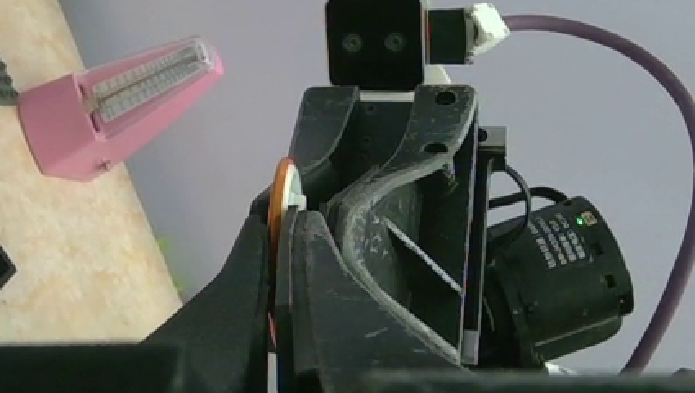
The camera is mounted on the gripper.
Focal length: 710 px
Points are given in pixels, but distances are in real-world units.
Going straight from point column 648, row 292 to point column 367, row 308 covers 820 mm.
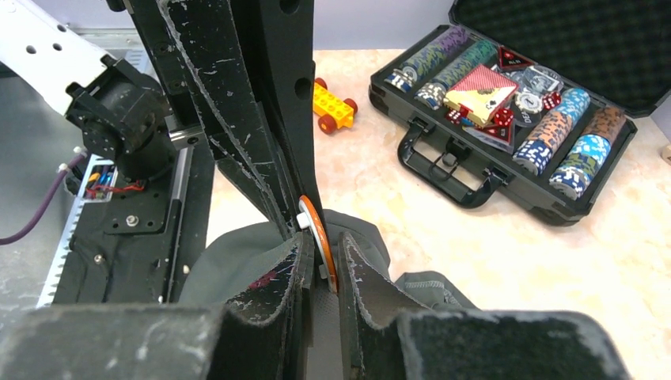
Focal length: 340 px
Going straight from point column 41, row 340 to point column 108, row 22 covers 762 mm.
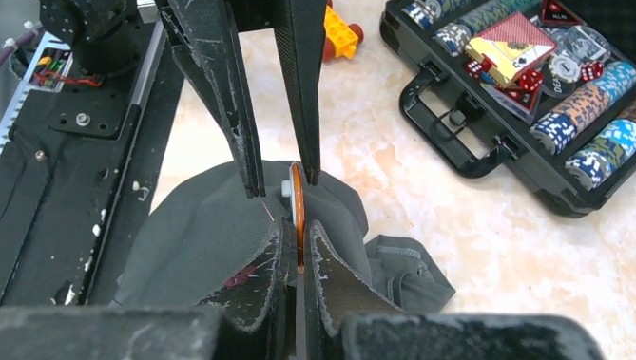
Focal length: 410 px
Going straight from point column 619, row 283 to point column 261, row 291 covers 510 mm.
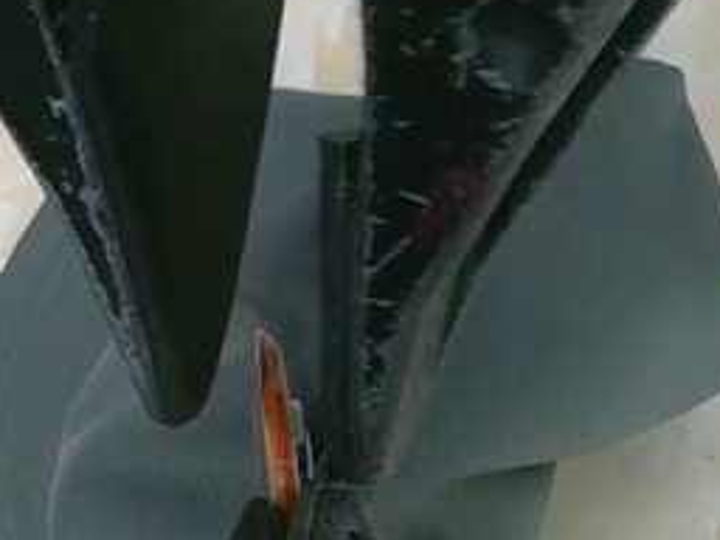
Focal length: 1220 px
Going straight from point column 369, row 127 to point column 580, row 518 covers 235 mm.
